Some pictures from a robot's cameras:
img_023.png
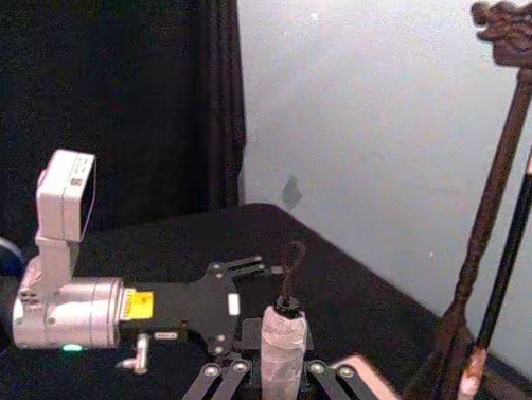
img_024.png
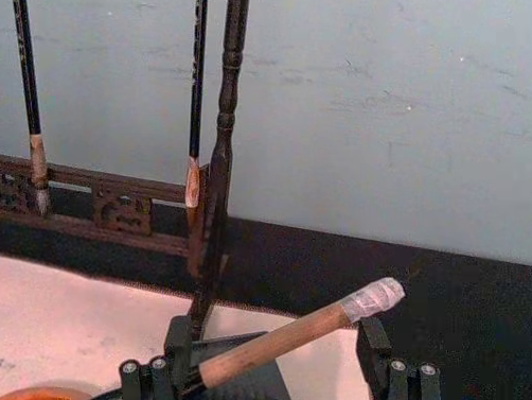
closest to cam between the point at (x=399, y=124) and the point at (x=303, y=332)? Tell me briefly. the point at (x=303, y=332)
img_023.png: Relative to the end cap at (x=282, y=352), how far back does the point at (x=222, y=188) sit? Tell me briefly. I'd say 857 millimetres.
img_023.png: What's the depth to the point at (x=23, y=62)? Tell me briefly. Maybe 723 millimetres.
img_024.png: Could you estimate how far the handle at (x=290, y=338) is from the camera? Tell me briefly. 212 millimetres.
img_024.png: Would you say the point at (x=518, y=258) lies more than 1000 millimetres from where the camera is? no
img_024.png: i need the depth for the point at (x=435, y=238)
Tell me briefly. Roughly 481 millimetres from the viewpoint.
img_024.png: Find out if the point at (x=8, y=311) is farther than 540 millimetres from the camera no
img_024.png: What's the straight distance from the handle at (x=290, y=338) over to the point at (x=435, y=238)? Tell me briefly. That's roughly 325 millimetres.
